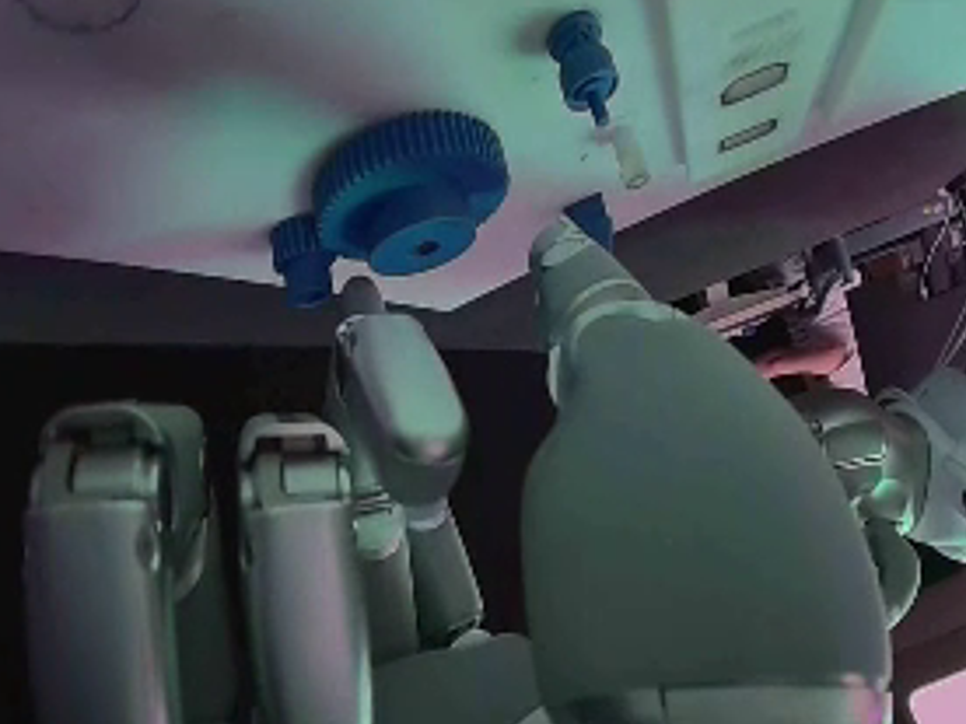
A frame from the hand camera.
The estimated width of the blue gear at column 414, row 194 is 2.2 in.
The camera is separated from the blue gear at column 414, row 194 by 4.9 in.
